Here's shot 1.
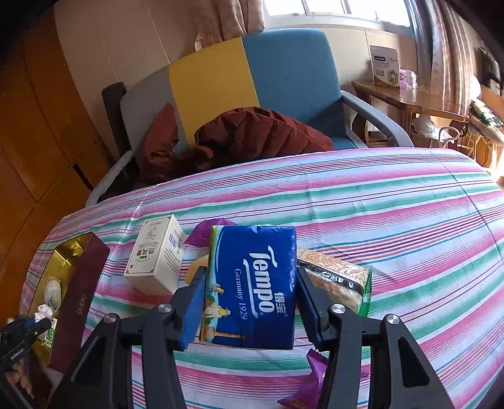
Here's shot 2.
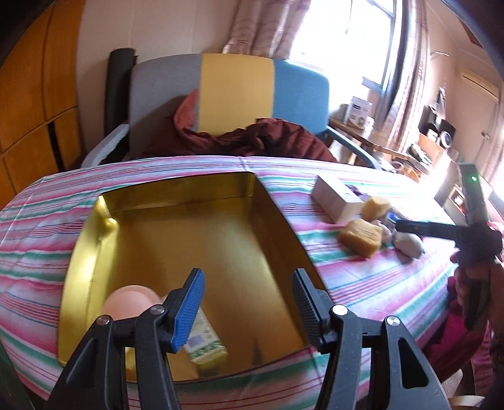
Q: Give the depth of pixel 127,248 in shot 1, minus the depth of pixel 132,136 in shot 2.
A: -51.0 centimetres
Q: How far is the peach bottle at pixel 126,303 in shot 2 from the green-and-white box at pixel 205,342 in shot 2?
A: 8.8 centimetres
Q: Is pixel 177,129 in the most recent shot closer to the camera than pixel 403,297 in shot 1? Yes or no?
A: No
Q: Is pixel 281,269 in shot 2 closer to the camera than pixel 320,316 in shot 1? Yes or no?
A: No
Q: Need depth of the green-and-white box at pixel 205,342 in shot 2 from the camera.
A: 13.8 centimetres
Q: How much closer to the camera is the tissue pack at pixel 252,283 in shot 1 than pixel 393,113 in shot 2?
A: 105.1 centimetres
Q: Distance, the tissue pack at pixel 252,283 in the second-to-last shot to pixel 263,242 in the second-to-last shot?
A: 2.4 centimetres
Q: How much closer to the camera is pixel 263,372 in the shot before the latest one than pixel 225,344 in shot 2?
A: 3.2 centimetres
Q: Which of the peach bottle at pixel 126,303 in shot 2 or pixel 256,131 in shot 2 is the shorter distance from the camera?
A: The peach bottle at pixel 126,303 in shot 2
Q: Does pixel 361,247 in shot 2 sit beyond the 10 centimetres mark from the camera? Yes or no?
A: Yes
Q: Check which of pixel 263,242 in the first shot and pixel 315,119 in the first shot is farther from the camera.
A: Pixel 315,119 in the first shot
